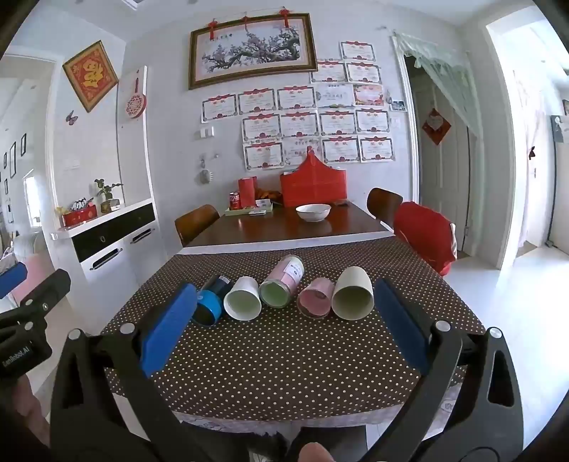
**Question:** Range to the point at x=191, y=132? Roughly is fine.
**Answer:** 146 centimetres.

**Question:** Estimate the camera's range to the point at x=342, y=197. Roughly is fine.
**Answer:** 136 centimetres.

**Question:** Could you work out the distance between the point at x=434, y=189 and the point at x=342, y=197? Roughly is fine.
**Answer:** 159 centimetres.

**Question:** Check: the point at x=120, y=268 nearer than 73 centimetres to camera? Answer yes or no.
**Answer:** No.

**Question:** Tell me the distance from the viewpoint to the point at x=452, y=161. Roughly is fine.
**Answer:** 178 centimetres.

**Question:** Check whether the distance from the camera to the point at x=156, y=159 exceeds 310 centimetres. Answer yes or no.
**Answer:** No.

